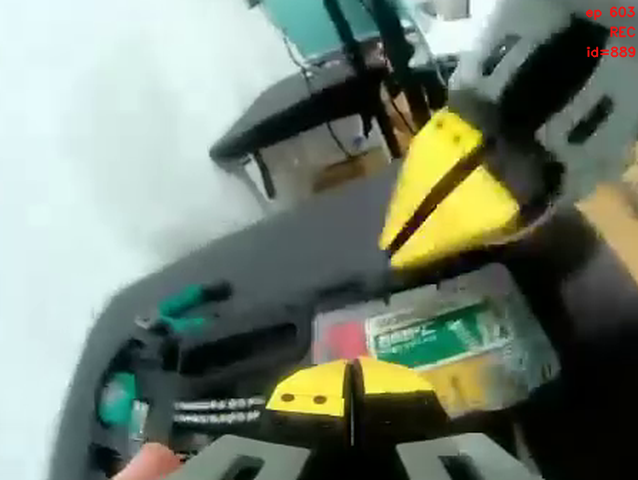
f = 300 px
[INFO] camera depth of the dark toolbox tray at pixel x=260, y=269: 30.1 cm.
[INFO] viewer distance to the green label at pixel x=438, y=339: 13.3 cm.
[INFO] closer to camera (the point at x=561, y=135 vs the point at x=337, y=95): The point at x=561, y=135.
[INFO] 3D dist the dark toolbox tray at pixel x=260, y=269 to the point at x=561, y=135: 27.6 cm.
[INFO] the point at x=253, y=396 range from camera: 16.0 cm.
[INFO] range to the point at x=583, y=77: 6.3 cm.
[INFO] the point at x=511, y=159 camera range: 8.1 cm.
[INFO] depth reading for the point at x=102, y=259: 51.8 cm.
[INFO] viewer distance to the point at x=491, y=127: 8.7 cm.
